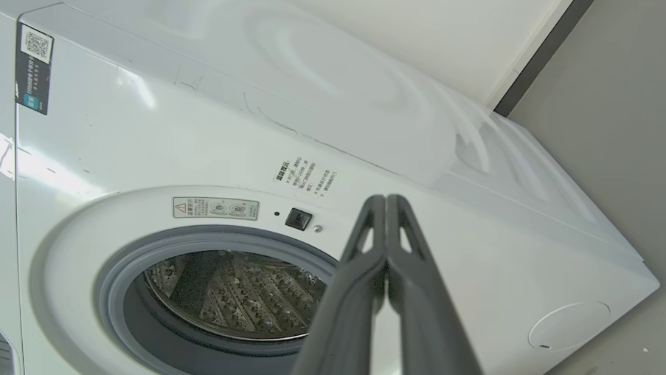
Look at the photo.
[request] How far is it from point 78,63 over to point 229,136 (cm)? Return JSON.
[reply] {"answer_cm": 11.4}
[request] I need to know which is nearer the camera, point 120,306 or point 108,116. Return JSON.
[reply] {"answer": "point 108,116"}
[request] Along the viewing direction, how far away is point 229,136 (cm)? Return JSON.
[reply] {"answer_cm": 31.3}
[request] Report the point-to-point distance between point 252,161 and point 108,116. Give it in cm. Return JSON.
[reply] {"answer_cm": 11.4}
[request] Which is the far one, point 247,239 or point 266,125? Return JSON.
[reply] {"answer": "point 247,239"}
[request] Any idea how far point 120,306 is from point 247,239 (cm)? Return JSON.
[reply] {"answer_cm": 20.2}
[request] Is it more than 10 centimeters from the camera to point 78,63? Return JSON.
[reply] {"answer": true}
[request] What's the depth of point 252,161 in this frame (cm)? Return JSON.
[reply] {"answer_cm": 32.6}
